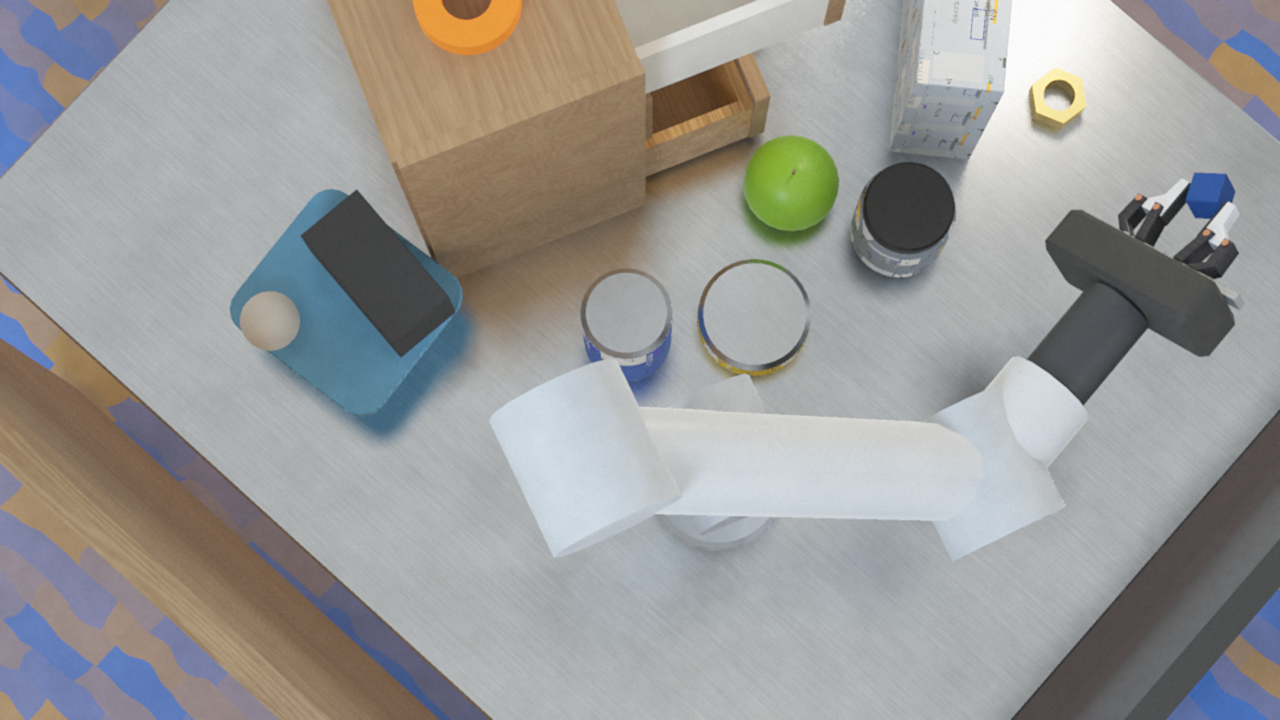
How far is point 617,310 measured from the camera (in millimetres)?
1924

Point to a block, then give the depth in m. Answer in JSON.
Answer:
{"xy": [378, 273], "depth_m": 1.902}

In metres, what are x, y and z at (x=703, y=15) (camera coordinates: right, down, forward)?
(0.043, -0.231, 1.804)

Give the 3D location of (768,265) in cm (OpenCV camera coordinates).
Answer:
(9.6, -7.1, 201.7)

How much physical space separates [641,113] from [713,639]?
1.462 feet

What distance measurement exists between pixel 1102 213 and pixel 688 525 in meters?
0.401

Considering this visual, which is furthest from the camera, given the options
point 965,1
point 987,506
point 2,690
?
point 2,690

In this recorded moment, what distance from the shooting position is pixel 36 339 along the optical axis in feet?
8.884

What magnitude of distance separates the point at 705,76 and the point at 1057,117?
27.0cm

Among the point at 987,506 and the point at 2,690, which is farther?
the point at 2,690

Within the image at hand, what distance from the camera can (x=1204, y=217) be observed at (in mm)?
1697

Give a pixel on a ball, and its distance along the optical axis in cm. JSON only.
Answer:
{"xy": [269, 321], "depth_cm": 192.1}

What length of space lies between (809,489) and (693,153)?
1.782 ft

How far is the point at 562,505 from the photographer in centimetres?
145.6

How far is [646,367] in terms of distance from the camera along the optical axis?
198.5 cm

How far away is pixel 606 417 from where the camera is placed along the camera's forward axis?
4.794ft

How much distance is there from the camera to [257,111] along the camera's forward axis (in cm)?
207.2

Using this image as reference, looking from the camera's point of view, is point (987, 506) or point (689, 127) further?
point (689, 127)

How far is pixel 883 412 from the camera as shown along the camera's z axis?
6.679 feet
